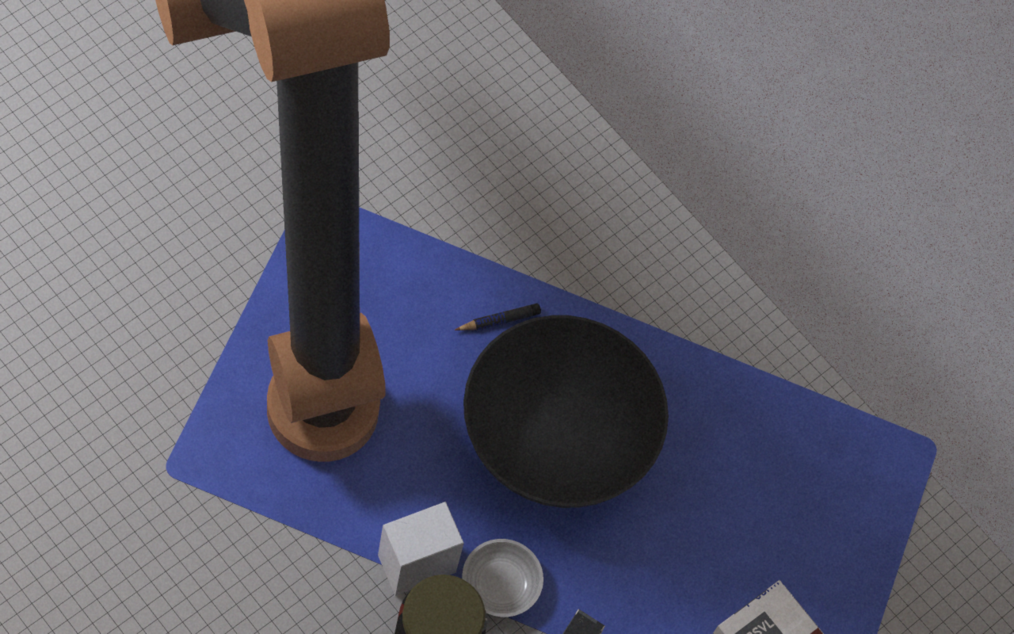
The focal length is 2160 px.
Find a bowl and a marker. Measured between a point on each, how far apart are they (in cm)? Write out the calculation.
Bowl: at (566, 411), depth ~ 212.8 cm
Marker: at (501, 318), depth ~ 215.5 cm
Gap across the image ~ 11.2 cm
Depth gap = 215.5 - 212.8 = 2.7 cm
Distance = sqrt(gap across the image**2 + depth gap**2) = sqrt(11.2**2 + 2.7**2) = 11.5 cm
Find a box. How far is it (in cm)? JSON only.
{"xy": [420, 548], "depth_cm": 196.4}
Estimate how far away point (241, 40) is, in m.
2.27
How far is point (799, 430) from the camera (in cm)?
215.1
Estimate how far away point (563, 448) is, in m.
2.11
